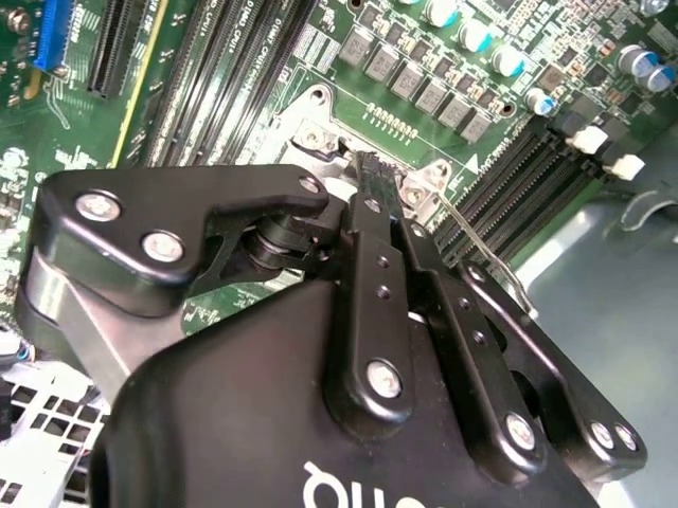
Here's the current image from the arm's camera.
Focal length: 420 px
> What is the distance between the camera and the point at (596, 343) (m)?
0.154 meters
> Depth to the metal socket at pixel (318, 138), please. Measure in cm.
15.8 centimeters
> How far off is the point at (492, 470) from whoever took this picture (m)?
0.070 meters
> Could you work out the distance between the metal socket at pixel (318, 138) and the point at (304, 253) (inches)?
2.2 inches
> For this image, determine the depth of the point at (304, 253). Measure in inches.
4.7 inches
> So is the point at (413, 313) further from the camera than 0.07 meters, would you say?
yes
